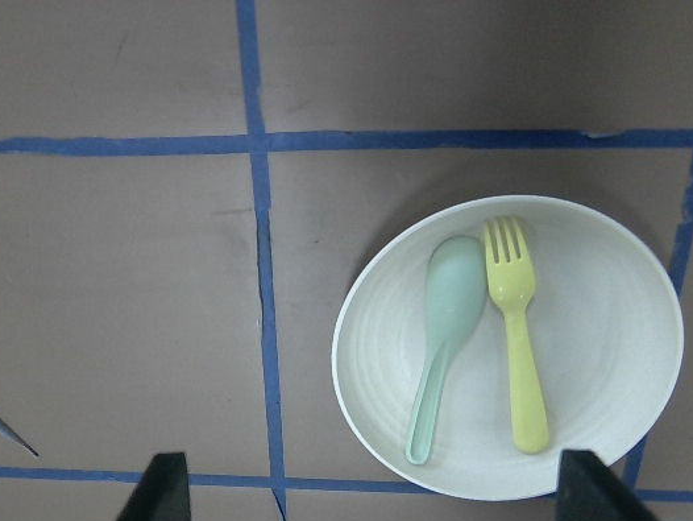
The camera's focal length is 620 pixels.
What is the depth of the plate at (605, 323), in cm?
32.5
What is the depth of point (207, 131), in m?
0.306
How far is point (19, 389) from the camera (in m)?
0.369
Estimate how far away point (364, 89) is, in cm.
29.6
